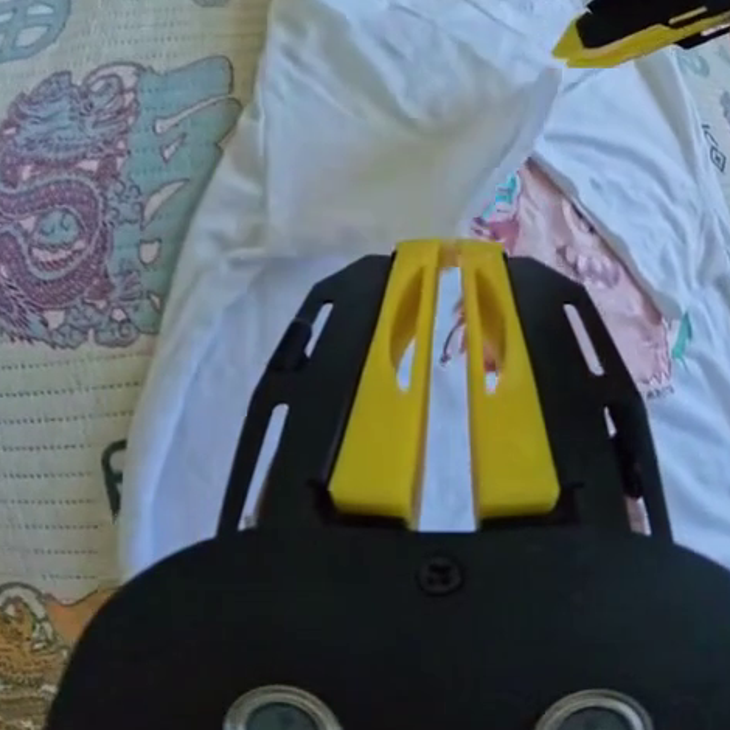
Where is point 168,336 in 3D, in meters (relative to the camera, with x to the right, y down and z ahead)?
(-0.098, -0.010, 0.212)

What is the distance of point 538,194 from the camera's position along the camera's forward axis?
0.26 metres

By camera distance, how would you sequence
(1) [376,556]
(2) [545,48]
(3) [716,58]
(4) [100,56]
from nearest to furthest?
(1) [376,556]
(4) [100,56]
(2) [545,48]
(3) [716,58]

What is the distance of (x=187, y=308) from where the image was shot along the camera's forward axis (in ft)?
0.70

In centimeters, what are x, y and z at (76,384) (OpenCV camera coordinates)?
(-14.9, 1.9, 20.7)

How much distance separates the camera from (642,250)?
273 millimetres

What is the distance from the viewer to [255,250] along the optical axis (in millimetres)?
220

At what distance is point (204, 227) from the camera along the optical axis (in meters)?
0.22

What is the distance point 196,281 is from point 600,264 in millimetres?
257

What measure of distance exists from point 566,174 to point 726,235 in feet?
0.64

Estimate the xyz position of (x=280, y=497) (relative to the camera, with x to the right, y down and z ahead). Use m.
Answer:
(-0.014, 0.022, 0.072)

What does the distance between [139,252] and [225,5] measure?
0.18 metres

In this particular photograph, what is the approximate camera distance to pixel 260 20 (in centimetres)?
23.0

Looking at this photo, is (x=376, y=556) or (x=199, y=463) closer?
(x=376, y=556)

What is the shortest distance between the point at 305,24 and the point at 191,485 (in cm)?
28.2

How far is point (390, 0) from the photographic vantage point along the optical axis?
24.7cm

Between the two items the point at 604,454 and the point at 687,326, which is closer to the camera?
the point at 604,454

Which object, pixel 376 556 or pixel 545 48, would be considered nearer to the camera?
pixel 376 556

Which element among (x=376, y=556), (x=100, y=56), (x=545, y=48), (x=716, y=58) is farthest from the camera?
(x=716, y=58)

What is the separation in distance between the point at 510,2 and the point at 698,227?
26.7 cm

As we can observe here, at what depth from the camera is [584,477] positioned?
0.07 metres

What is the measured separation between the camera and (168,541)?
0.21 meters

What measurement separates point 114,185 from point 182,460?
0.15 m
